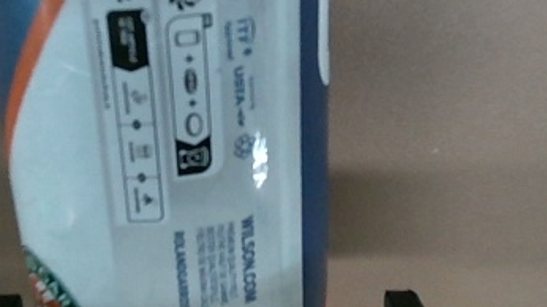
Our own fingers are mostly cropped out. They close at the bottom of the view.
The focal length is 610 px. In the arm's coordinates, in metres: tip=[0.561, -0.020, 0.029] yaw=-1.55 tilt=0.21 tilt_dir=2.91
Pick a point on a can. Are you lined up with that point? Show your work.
Can: pixel (173, 174)
Where the gripper would land: (205, 302)
Gap right in the image ≈ 0.000 m
Gap up in the image ≈ 0.058 m
Image right, in the arm's axes = (cos(yaw), sin(yaw)) = (cos(-1.55), sin(-1.55)) = (0.021, -1.000)
Image up, in the arm's axes = (-sin(yaw), cos(yaw)) = (1.000, 0.021)
Move = gap right × image right + gap up × image up = 0.000 × (0.021, -1.000) + 0.058 × (1.000, 0.021) = (0.058, 0.001) m
Goal = tip + move = (0.561, -0.020) + (0.058, 0.001) = (0.619, -0.019) m
Length of the move = √(0.058² + 0.001²) = 0.058 m
Lined up (within 0.02 m)? 0.058 ≥ 0.02, so no
